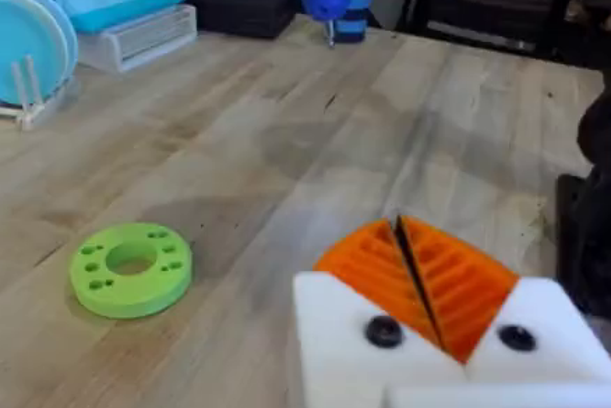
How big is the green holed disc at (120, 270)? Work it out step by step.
True size ≈ 8.9 cm
Edge pixels: (70, 270), (191, 270)
Size in the image = 191 - 70 = 121 px
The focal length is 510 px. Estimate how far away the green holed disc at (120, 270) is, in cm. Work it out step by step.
Depth = focal length · true size / size in the image = 510 · 8.9 / 121 = 37.5 cm
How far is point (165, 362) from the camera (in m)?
0.34
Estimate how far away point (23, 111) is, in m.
0.60
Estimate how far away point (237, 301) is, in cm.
38.7
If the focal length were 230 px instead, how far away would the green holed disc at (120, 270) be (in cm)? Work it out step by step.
Depth = focal length · true size / size in the image = 230 · 8.9 / 121 = 16.9 cm
